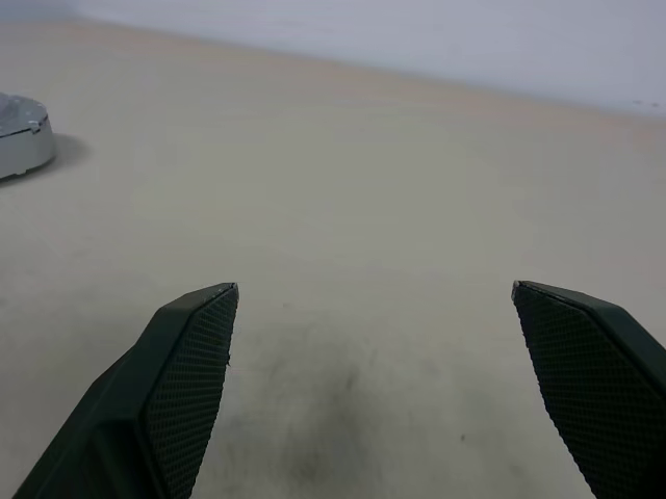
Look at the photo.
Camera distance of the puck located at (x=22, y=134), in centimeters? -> 24.6cm
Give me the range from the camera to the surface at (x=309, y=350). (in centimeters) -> 16.2cm
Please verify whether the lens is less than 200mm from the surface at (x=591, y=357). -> yep
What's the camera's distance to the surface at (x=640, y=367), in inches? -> 2.5in
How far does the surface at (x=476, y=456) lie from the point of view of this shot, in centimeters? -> 12.8cm
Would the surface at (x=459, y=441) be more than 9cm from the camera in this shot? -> yep
